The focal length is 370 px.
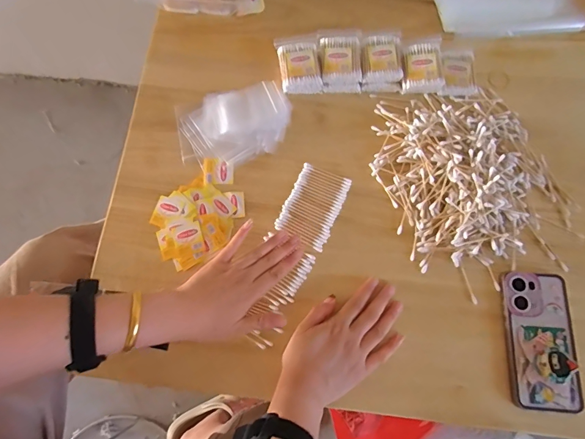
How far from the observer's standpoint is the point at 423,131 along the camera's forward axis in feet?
1.720

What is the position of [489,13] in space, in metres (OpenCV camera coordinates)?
(0.307, -0.323, 0.604)

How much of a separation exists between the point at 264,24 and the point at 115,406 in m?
0.901

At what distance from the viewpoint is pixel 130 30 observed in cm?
158.7

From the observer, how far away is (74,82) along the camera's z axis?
3.667 feet

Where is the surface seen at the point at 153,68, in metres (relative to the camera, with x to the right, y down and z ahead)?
(-0.224, -0.244, 0.587)

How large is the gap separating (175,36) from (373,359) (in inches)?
22.60

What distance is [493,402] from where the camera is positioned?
45.9cm

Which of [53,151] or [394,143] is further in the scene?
[53,151]

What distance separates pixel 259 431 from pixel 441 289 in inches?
11.31

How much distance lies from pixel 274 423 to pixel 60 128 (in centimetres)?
110.7

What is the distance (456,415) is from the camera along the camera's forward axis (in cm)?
45.5

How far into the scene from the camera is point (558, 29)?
23.40 inches

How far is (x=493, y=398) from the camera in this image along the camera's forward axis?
460 mm

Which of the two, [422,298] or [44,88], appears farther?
[44,88]

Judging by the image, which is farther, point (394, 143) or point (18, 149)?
point (18, 149)

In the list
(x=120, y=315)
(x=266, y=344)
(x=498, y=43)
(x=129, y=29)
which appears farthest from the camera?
(x=129, y=29)

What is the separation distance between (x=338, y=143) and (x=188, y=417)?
26.97 inches

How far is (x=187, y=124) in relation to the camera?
55.0 cm

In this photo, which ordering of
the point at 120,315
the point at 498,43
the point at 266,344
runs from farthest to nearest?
1. the point at 498,43
2. the point at 266,344
3. the point at 120,315

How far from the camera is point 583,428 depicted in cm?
44.8

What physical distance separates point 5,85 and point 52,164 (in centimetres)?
31.9

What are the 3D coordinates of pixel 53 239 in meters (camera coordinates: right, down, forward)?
(-0.347, 0.029, 0.518)
